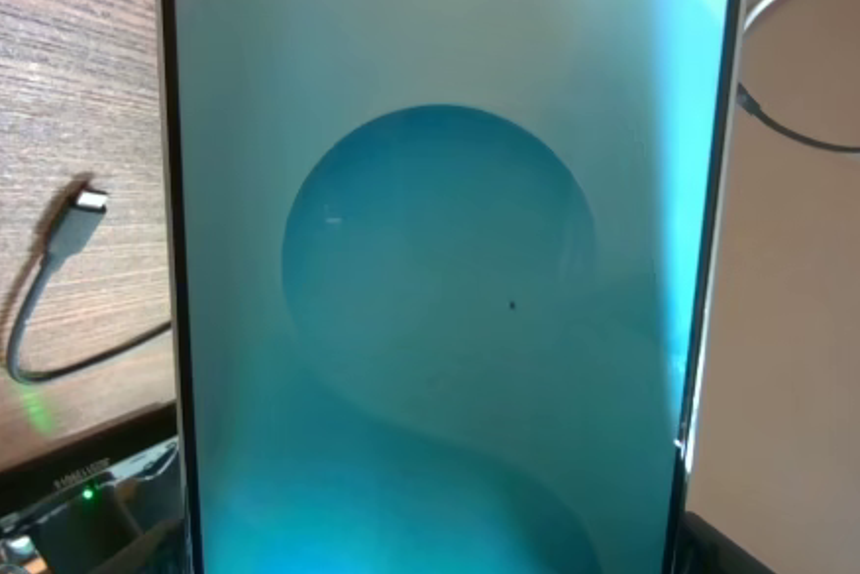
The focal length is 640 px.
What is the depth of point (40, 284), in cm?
22.8
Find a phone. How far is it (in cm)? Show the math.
Location: (448, 126)
Opposite edges: (175, 322), (703, 322)
Size in the image = 703 - 175 = 528 px
Actual size ≈ 7.1 cm
Distance from the camera = focal length × actual size / size in the image = 640 × 7.1 / 528 = 8.6 cm
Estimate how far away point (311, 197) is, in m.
0.081
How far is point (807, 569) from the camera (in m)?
0.767
